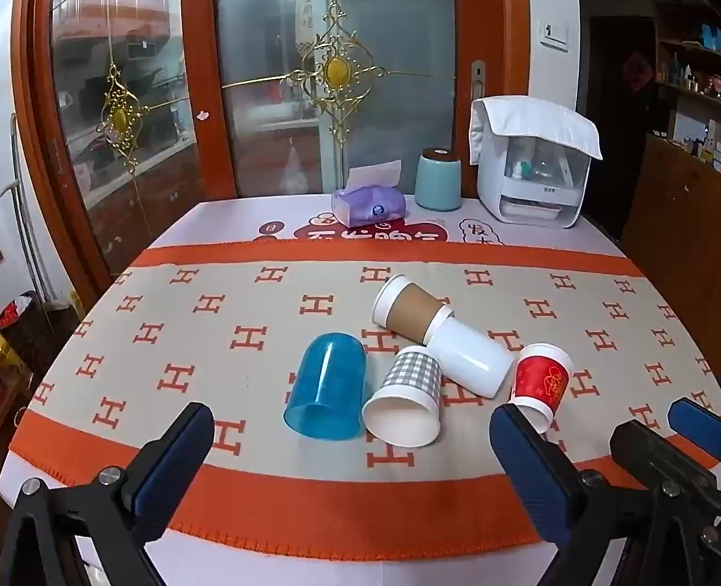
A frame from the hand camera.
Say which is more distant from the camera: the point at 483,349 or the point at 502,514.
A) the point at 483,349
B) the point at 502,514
A

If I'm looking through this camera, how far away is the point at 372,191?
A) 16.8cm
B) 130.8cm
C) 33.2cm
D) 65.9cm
D

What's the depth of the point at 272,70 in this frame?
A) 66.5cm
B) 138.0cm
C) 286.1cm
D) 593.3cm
A

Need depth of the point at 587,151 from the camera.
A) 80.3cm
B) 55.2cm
B

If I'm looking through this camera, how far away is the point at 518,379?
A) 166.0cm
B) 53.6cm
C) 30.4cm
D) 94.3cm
C

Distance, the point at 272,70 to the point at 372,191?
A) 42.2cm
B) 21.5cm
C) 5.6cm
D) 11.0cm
A

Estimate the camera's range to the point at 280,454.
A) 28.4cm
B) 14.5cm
A

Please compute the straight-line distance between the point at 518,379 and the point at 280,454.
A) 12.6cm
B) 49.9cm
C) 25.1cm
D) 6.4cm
C

